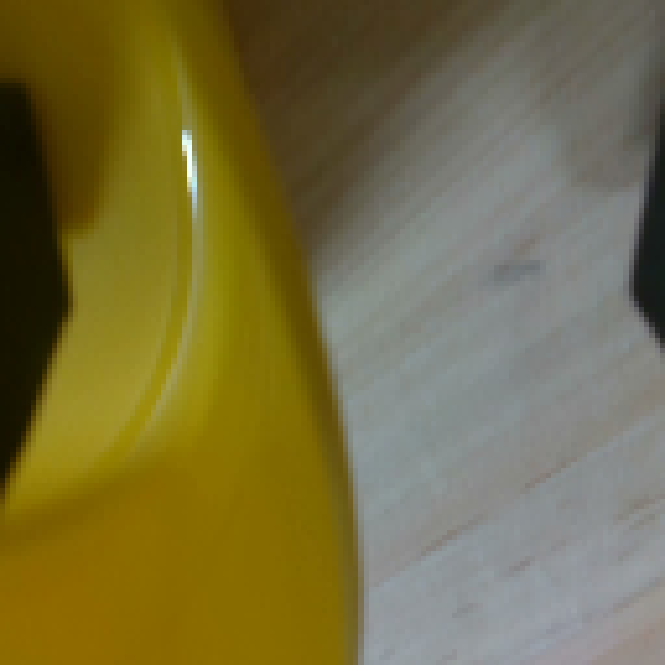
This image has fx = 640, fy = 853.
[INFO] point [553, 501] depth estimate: 111 millimeters
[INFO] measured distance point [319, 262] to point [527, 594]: 67 millimeters
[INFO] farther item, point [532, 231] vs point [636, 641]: point [636, 641]
